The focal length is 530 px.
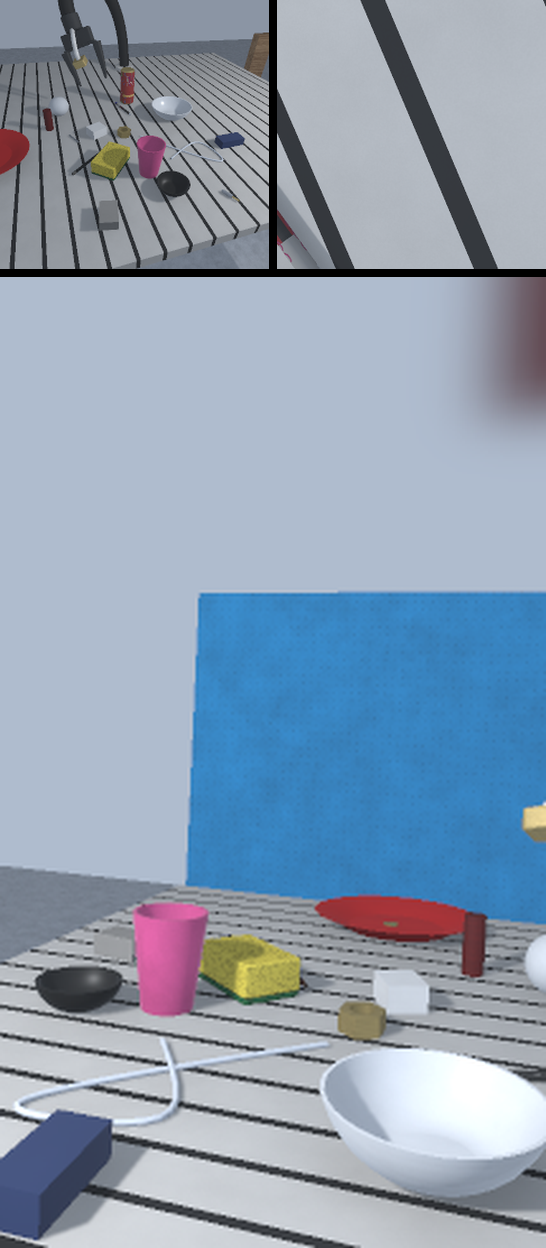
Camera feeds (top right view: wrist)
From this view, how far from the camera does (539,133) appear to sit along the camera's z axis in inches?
7.01

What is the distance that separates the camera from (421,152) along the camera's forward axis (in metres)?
0.192

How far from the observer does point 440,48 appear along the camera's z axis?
0.183 m

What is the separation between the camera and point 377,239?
0.204m

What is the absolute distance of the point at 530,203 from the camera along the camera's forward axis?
183mm

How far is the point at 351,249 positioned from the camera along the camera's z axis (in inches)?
8.20
